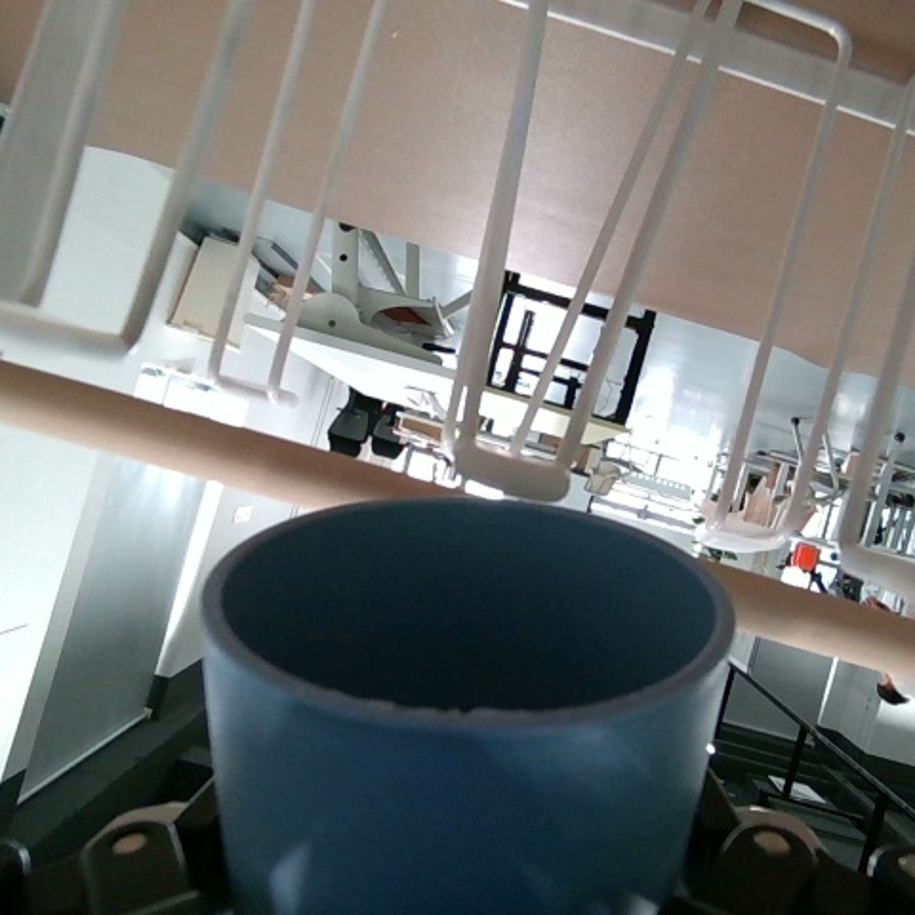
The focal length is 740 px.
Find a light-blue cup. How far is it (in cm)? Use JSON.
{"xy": [464, 691], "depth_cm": 15.8}
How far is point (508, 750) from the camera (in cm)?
8.1
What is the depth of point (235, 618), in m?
0.109
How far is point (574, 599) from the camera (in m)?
0.145
